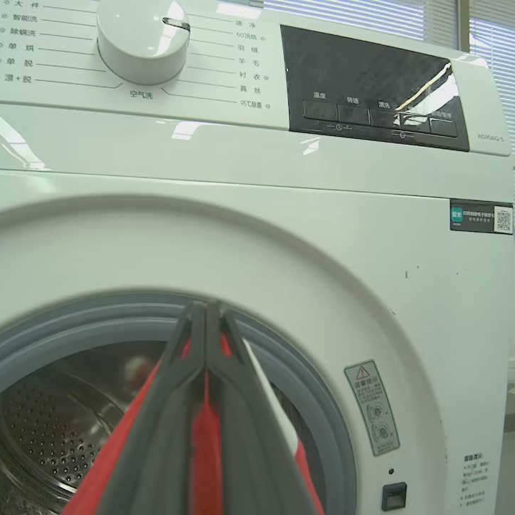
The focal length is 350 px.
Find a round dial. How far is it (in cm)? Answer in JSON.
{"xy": [143, 40], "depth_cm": 19.5}
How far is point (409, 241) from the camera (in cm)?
24.1
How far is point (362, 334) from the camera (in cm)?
23.9
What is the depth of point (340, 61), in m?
0.238
